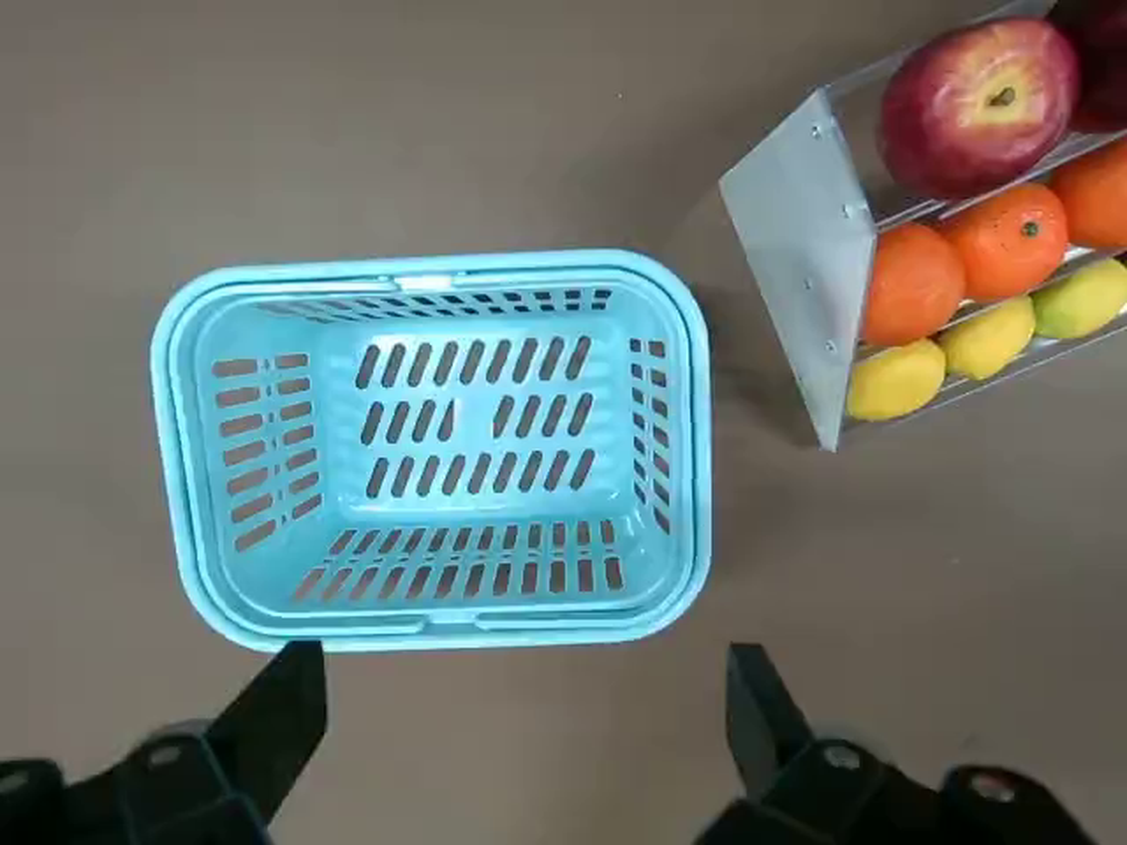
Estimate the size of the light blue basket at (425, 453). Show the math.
Physical span ~ 32.0 cm
Opposite edges: (165, 466), (708, 441)
Apparent span = sqrt((708 - 165)**2 + (466 - 441)**2) = 544 px
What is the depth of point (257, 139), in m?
0.54
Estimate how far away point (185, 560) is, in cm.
41.4
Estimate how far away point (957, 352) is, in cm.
52.2
